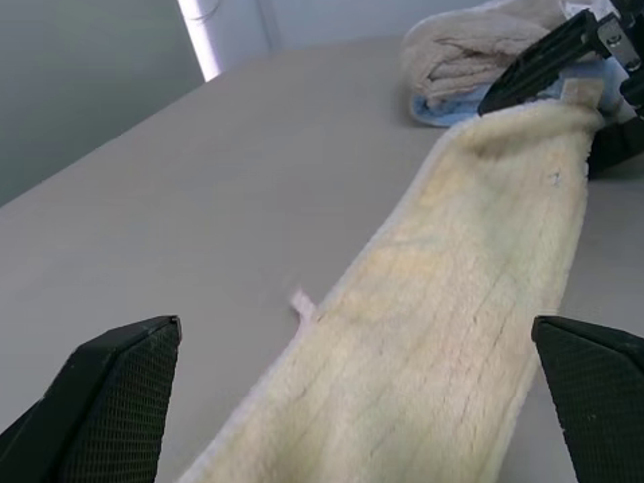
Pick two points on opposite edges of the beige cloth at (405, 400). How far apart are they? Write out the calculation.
Real size ~ 10.0 cm
Opposite edges: (309, 326), (497, 472)
Apparent size = sqrt((497 - 309)**2 + (472 - 326)**2) = 238 px
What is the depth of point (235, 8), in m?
0.886
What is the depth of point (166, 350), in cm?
9.7
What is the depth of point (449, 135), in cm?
29.0
